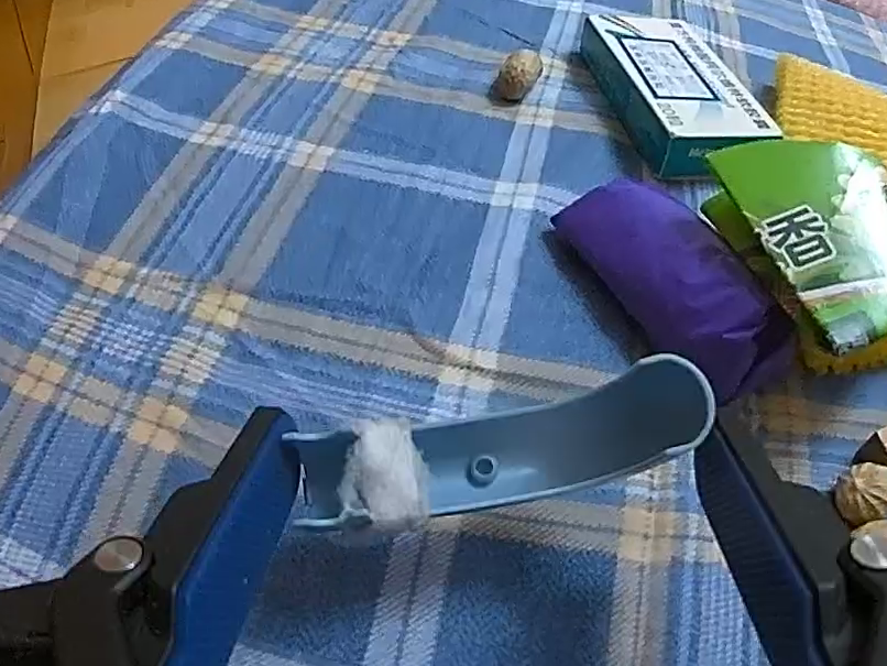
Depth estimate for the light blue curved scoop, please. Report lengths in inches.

4.7 inches.

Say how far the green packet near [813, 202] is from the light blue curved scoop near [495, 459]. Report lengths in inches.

4.1 inches.

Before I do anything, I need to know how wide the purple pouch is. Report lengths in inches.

1.2 inches.

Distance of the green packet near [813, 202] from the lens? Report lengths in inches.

6.3 inches.

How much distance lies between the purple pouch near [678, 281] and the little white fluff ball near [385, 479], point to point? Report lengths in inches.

3.7 inches.

